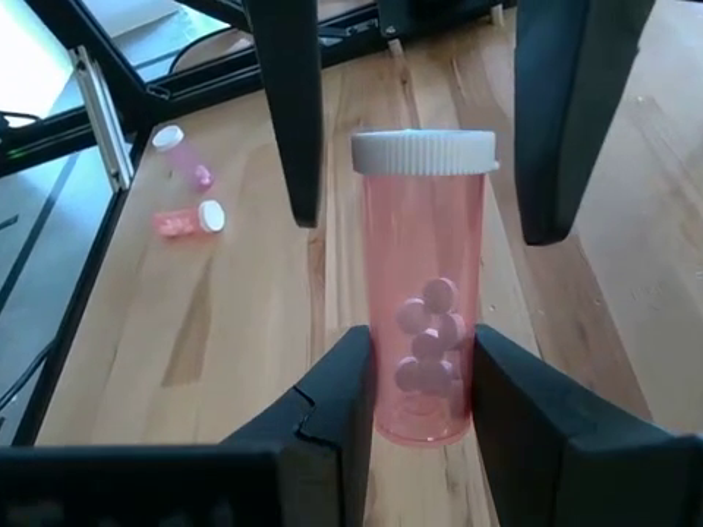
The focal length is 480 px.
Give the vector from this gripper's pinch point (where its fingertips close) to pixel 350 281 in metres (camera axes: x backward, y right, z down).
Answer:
(-0.231, -0.017, -0.006)

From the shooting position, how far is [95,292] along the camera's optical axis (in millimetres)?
429

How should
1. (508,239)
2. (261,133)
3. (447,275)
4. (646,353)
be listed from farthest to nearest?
1. (261,133)
2. (508,239)
3. (646,353)
4. (447,275)

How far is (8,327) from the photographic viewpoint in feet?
5.840

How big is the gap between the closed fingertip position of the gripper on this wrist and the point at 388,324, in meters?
0.017

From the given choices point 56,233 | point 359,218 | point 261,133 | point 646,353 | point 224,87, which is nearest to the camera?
point 646,353

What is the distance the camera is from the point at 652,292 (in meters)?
0.260

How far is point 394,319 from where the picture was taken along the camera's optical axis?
0.311 feet

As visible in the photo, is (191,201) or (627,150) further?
(191,201)

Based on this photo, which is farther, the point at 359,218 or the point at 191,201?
the point at 191,201

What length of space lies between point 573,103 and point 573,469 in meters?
0.055

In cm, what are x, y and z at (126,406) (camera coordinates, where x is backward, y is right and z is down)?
(-34.3, -15.9, 10.1)

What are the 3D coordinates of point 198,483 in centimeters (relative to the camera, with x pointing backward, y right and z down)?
(-3.6, -1.1, 1.6)

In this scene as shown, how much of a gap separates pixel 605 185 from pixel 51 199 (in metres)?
2.474

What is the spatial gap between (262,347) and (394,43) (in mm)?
338

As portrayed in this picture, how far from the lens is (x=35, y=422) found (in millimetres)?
363

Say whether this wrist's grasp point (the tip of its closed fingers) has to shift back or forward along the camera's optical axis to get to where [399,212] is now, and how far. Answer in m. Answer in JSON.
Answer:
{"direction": "back", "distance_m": 0.021}

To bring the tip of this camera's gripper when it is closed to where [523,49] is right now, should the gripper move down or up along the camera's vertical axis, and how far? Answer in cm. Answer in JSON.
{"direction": "up", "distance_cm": 6.0}

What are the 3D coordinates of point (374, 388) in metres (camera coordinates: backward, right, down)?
(-0.096, 0.005, 0.025)

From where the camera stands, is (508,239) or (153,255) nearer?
(508,239)

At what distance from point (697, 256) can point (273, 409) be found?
28.8cm

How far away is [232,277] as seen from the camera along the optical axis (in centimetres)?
38.4

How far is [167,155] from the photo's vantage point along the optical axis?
1.430ft

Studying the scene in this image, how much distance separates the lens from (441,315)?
92 millimetres

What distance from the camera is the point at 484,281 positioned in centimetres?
30.2

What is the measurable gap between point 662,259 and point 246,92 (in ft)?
1.483
